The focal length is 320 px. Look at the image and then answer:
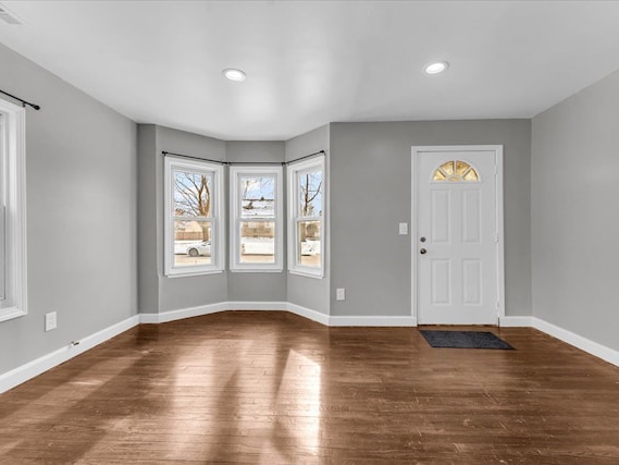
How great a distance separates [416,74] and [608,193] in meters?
1.95

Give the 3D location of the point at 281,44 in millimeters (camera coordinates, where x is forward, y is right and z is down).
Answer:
(2229, -193, -1301)

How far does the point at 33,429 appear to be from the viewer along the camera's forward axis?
1843 mm

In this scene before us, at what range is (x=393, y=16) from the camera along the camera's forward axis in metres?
1.95

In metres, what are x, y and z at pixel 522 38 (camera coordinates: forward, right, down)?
(2.15, 1.44, -1.31)

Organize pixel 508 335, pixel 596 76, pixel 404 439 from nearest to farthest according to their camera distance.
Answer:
1. pixel 404 439
2. pixel 596 76
3. pixel 508 335

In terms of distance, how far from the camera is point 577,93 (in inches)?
118

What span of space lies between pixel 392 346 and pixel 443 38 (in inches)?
102

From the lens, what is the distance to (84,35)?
216 centimetres

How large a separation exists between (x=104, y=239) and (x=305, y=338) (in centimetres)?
234

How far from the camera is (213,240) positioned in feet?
14.8

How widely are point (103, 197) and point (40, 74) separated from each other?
119 centimetres

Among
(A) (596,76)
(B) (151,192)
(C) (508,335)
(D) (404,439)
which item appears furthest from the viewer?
(B) (151,192)

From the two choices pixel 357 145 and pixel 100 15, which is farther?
pixel 357 145

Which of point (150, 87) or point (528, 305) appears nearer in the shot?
point (150, 87)

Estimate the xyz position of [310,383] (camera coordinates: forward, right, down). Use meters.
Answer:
(2.35, 0.01, 1.10)

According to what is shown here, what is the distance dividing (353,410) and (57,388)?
6.89 ft

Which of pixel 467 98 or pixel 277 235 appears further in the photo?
pixel 277 235

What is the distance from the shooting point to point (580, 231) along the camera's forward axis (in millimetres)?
3003

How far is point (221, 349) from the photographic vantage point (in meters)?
3.06

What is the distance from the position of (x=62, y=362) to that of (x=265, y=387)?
186cm

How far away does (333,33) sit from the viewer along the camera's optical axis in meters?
2.10

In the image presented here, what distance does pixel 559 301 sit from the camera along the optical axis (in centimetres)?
327
